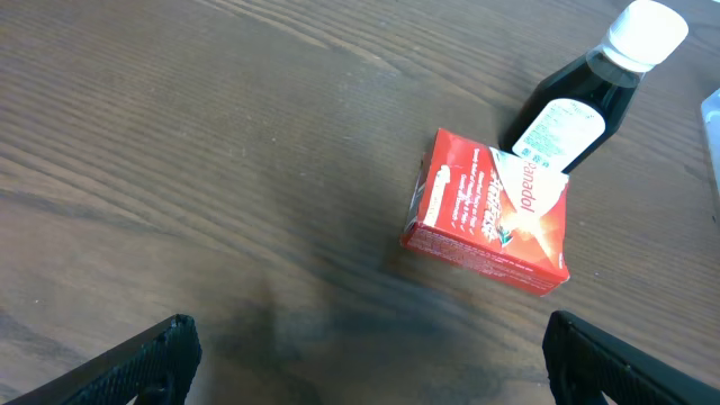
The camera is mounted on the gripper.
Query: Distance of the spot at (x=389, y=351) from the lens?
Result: Around 18.3 cm.
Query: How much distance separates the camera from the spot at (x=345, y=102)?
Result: I'd estimate 26.2 cm.
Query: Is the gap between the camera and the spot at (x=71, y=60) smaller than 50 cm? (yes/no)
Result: yes
